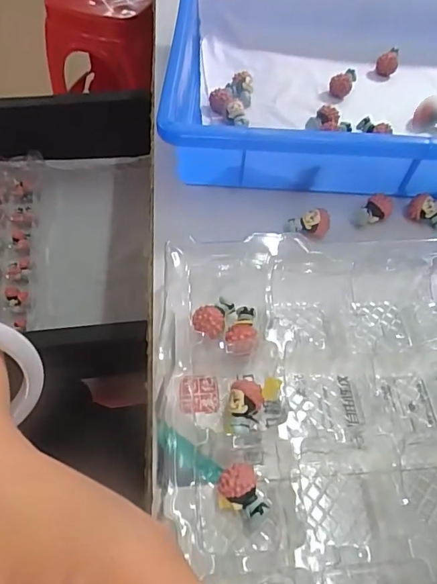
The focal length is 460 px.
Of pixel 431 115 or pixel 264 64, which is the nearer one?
pixel 431 115

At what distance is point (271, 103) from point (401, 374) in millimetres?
276

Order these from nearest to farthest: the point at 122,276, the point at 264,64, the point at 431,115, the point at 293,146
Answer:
the point at 293,146, the point at 431,115, the point at 264,64, the point at 122,276

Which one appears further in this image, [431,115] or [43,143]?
[43,143]

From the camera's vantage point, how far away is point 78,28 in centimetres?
116.4

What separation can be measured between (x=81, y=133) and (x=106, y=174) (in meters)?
0.074

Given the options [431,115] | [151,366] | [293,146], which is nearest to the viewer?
[151,366]

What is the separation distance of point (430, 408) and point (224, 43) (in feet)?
1.299

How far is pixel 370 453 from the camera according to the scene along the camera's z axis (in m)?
0.251

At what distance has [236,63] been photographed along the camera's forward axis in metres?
0.448

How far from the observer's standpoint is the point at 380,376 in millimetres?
276

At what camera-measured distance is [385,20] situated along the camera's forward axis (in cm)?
44.8

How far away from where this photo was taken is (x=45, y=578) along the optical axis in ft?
0.318

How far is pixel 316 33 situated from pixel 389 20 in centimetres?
7.1

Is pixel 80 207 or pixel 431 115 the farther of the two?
pixel 80 207

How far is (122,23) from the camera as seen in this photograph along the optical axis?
113.8 cm

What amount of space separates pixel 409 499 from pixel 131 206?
0.600 m

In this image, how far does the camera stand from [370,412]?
26.5cm

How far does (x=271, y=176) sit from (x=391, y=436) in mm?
200

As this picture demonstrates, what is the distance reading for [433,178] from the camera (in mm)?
338

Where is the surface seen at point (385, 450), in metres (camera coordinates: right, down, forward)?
(0.092, 0.087, 0.252)

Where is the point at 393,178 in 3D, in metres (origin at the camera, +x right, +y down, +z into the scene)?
(0.130, -0.085, 0.340)

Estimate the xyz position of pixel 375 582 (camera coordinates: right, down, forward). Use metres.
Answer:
(0.074, 0.137, 0.216)
